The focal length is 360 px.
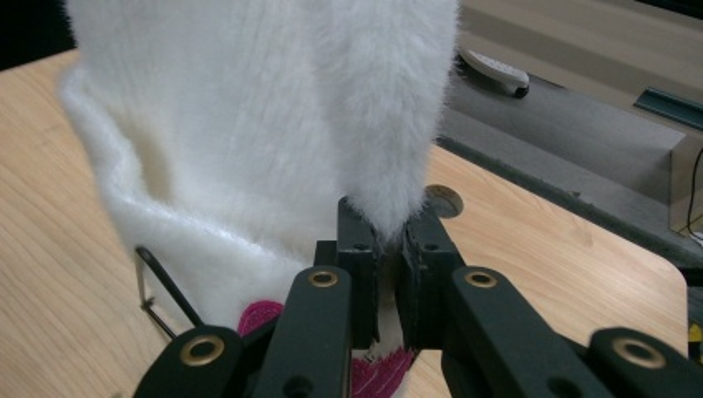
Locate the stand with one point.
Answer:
(166,287)

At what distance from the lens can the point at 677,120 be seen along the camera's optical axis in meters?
1.081

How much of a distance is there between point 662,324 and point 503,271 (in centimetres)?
14.8

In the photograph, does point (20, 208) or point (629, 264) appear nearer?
point (20, 208)

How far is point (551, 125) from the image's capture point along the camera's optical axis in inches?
63.49

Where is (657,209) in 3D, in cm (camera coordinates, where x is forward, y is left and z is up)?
(132.0, -113.2, -4.1)

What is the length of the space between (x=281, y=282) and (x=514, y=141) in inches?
61.83

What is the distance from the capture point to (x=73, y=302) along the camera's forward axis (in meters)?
0.281

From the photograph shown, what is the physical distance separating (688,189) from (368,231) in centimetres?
171.1

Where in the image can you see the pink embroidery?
[266, 319]

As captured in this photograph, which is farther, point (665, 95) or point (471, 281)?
point (665, 95)

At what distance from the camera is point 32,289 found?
11.20 inches

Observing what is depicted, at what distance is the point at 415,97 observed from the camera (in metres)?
0.089

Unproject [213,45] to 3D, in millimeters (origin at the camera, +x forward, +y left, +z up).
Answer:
(137, 52, 58)

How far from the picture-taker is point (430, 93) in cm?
9.0

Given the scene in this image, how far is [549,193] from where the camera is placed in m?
1.318

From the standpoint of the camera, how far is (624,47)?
41.46 inches

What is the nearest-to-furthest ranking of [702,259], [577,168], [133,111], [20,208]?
[133,111], [20,208], [702,259], [577,168]

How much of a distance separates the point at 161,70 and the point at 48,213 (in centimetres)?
27.6
